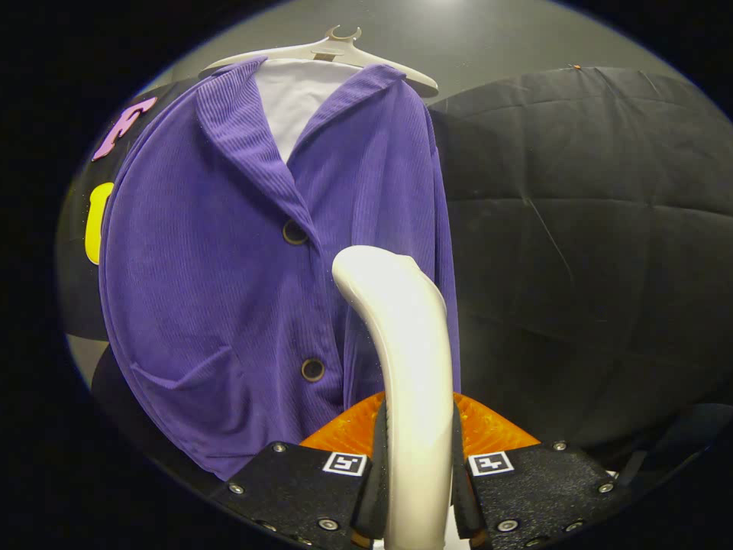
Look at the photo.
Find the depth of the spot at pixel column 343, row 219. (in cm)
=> 20.2 cm.
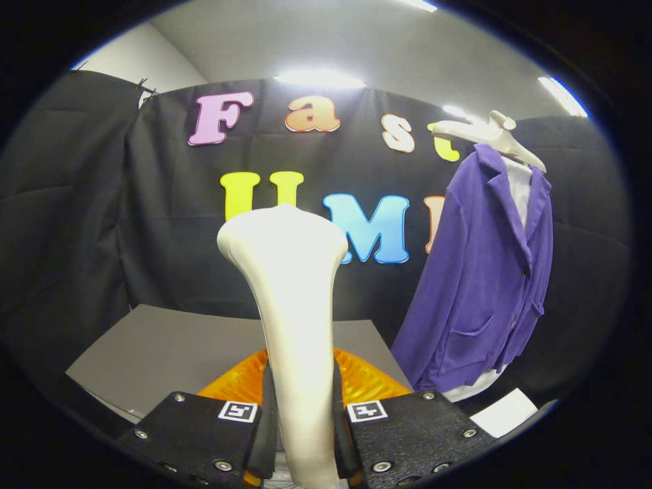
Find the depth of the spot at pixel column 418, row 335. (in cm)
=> 35.3 cm.
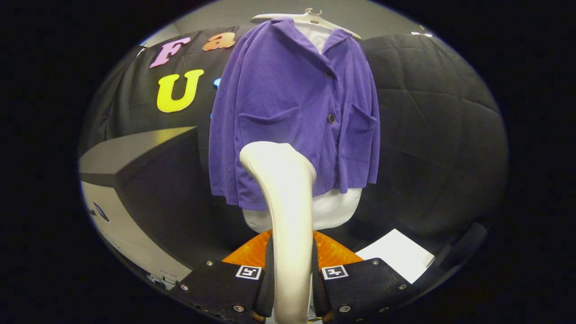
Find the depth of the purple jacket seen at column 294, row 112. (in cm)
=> 27.8 cm.
